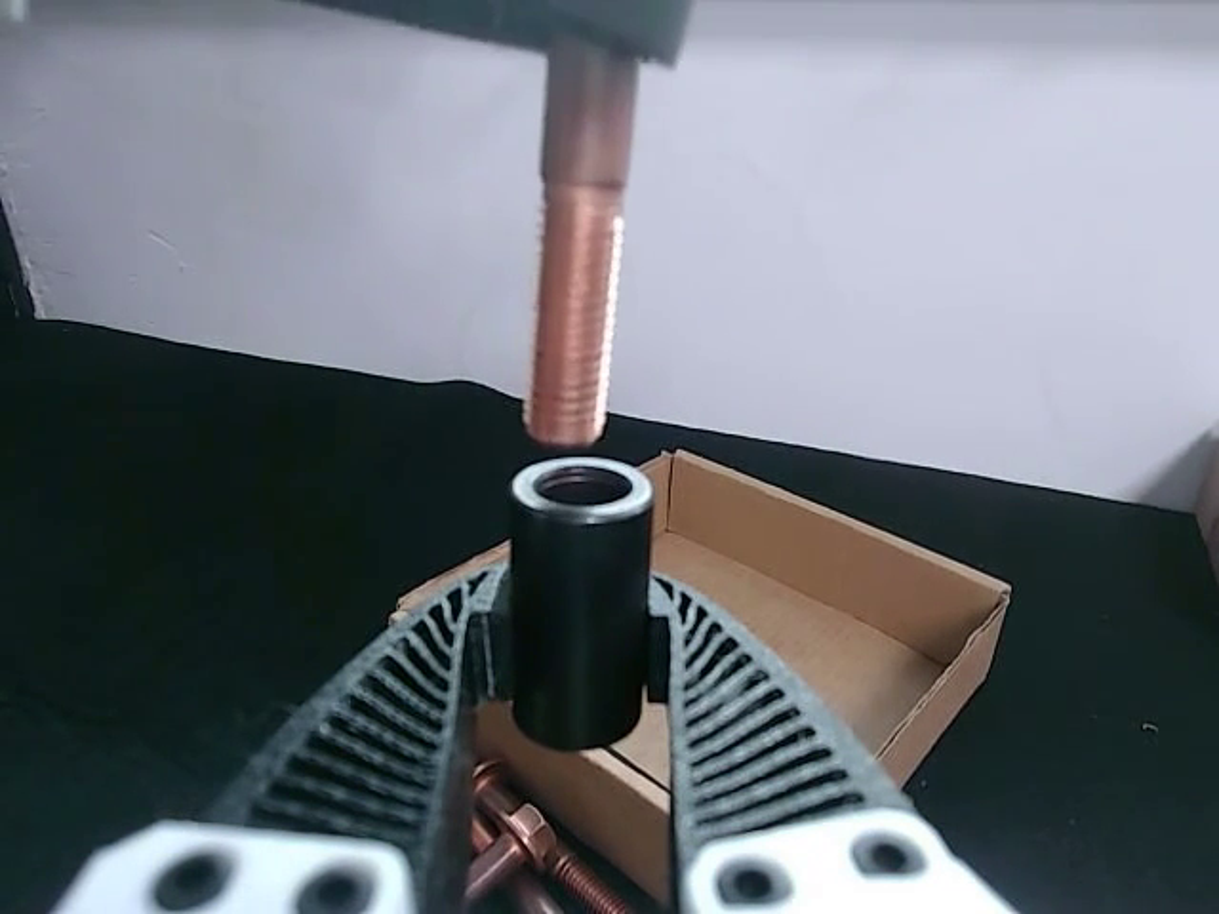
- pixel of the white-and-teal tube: No white-and-teal tube visible
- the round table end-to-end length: Can't see any round table
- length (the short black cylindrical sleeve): 42 mm
